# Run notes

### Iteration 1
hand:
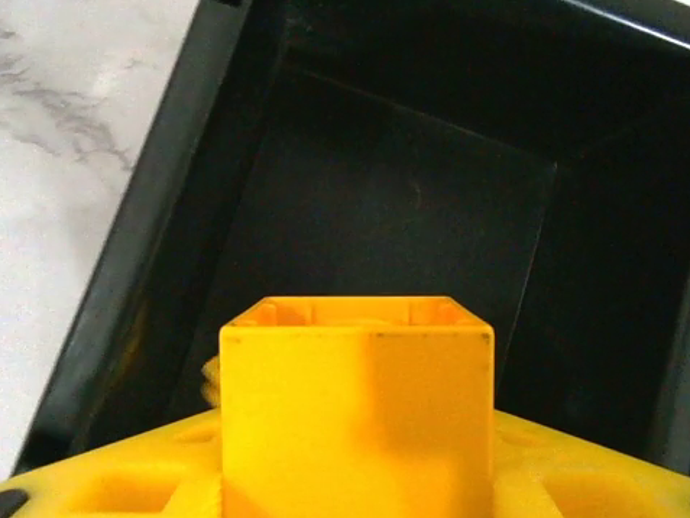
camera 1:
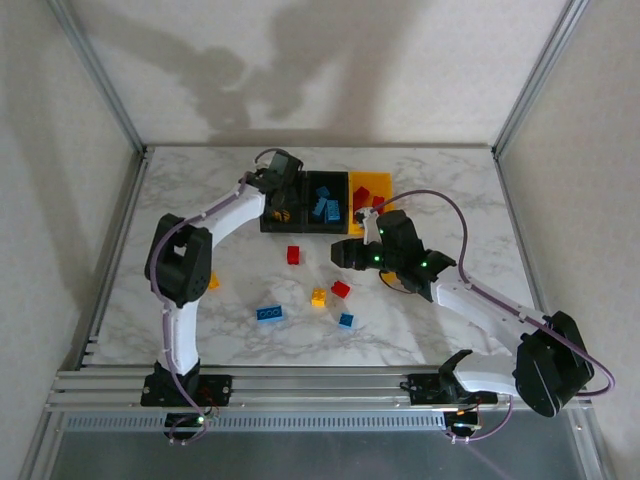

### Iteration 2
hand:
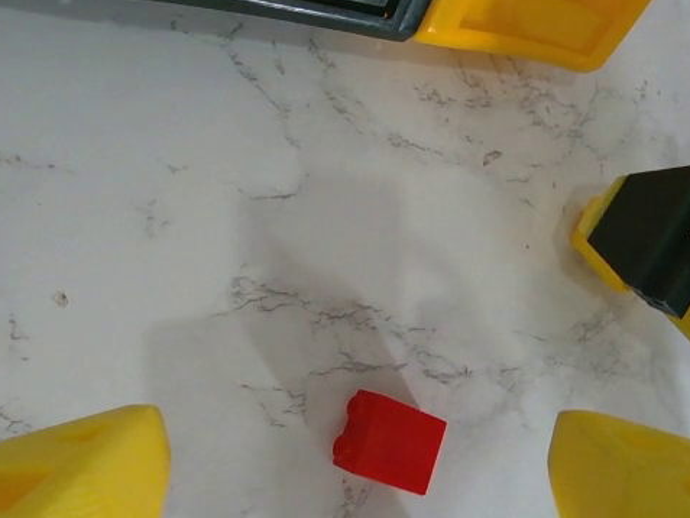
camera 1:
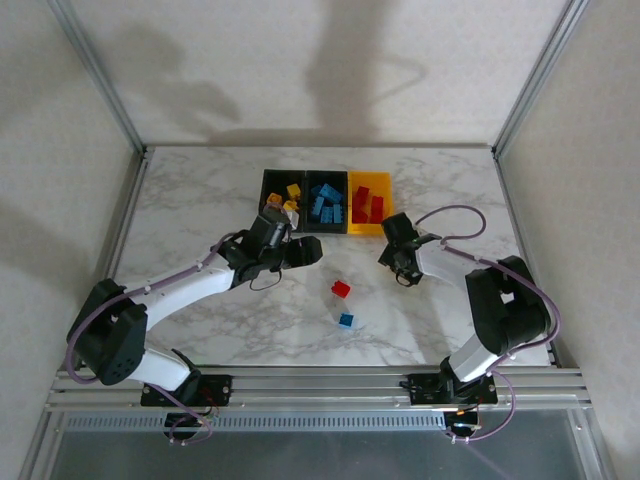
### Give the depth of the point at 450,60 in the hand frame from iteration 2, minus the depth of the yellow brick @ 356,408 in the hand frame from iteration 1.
20.2 centimeters

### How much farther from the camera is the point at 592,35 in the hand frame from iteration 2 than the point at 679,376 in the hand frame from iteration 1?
15.5 centimeters

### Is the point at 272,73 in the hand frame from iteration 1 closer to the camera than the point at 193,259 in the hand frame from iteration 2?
Yep

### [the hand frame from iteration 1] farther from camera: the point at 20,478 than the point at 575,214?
Nope

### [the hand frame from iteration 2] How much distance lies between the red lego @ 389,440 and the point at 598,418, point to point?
14.5 centimeters

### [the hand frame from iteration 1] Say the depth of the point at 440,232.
18.7 centimeters

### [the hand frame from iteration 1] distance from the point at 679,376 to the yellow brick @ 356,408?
7.9 centimeters

